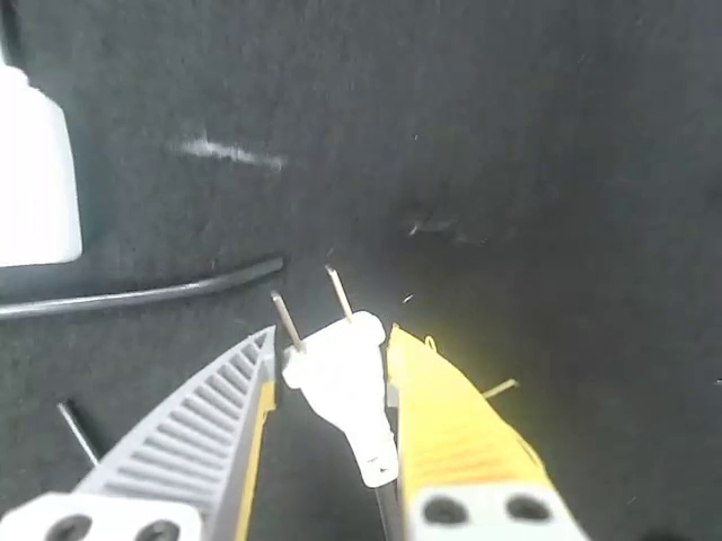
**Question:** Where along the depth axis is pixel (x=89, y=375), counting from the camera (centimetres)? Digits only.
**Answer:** 17.1

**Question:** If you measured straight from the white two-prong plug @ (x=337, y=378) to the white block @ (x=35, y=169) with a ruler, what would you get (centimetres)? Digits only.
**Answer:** 10.6

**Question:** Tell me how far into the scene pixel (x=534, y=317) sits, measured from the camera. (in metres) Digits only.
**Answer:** 0.193

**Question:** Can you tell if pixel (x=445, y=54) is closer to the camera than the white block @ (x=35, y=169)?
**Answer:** nope

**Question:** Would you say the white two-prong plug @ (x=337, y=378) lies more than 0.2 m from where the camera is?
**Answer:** nope

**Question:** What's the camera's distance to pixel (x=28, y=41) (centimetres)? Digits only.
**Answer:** 15.5

